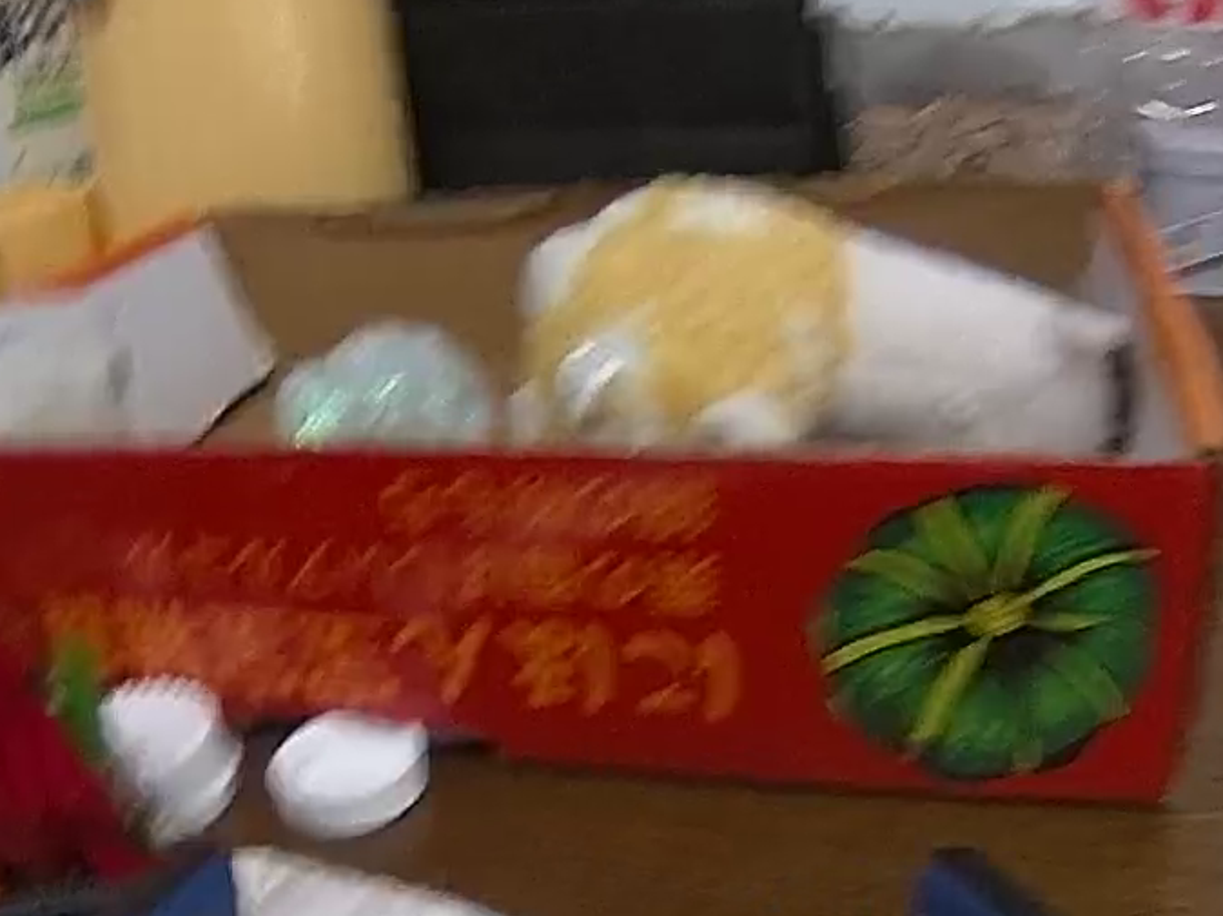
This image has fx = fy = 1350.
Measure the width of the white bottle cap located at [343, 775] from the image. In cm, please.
About 3 cm, judging by the image.
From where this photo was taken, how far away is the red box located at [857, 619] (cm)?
Depth: 23 cm.
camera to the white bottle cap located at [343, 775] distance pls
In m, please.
It's about 0.26 m away.
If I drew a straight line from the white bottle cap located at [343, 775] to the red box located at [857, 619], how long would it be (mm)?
It's about 104 mm.
